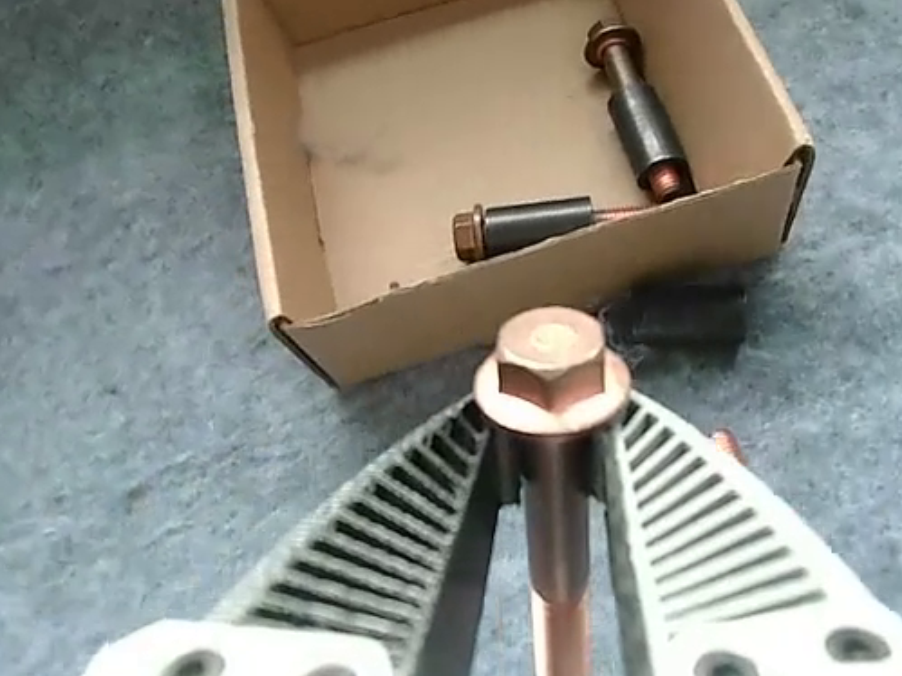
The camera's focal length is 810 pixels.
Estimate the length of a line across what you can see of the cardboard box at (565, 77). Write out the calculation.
True span ≈ 15.1 cm
Edges: (246, 176), (747, 22)
Apparent span = √((747 - 246)² + (176 - 22)²) = 524 px
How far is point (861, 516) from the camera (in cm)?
22.2
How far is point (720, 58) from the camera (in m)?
0.248
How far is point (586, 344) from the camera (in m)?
0.117
